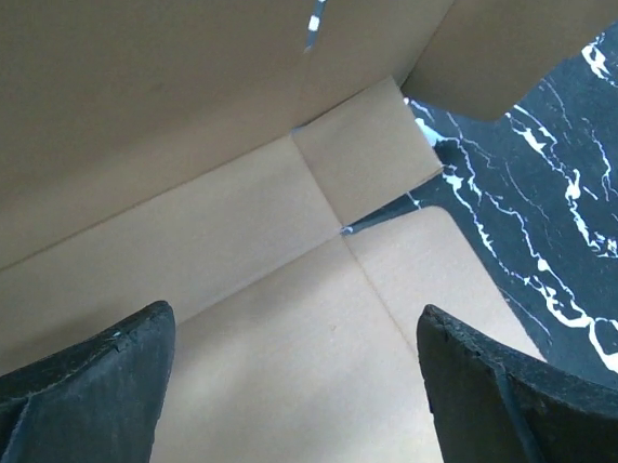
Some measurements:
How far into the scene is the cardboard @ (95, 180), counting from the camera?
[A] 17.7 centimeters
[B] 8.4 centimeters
[A] 17.7 centimeters
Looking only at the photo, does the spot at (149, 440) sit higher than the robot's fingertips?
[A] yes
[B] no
[B] no
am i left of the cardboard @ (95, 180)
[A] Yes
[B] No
[B] No
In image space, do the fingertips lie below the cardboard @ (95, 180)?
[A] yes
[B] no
[A] yes
